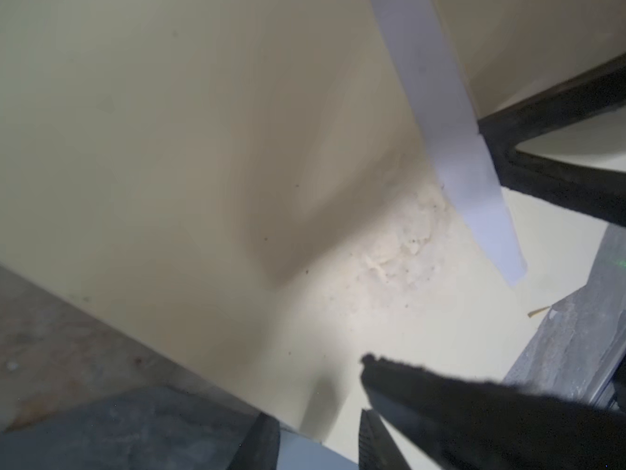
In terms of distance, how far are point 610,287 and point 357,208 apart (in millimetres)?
210

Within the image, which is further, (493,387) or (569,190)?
(569,190)

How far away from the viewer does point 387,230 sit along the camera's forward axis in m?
0.094

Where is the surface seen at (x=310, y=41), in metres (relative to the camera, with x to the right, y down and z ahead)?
(-0.001, -0.041, 0.073)

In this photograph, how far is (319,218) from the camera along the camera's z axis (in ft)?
0.269

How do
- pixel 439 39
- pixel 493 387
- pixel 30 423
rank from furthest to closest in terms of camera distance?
pixel 439 39
pixel 30 423
pixel 493 387

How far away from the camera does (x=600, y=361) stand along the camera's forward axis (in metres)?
0.218

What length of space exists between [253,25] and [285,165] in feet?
0.090

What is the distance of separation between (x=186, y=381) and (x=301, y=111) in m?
0.069

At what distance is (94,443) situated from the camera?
0.073 meters

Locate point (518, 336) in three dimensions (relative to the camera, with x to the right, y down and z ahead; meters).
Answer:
(0.102, 0.047, 0.152)

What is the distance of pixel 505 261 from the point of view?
0.129m

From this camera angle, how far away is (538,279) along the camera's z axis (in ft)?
0.484

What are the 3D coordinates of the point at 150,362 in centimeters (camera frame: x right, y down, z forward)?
(-3.9, 2.9, 7.6)

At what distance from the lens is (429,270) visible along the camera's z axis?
4.21 inches

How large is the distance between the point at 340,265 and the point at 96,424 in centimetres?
6.8

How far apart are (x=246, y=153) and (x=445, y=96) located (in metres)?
0.064

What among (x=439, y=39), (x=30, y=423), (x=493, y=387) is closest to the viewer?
(x=493, y=387)

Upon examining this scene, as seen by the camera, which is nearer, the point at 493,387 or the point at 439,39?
the point at 493,387

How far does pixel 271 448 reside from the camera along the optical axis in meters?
0.079

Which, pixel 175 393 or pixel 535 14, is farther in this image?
pixel 535 14

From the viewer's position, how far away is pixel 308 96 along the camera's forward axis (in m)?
0.075

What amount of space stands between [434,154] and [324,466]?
0.342 ft
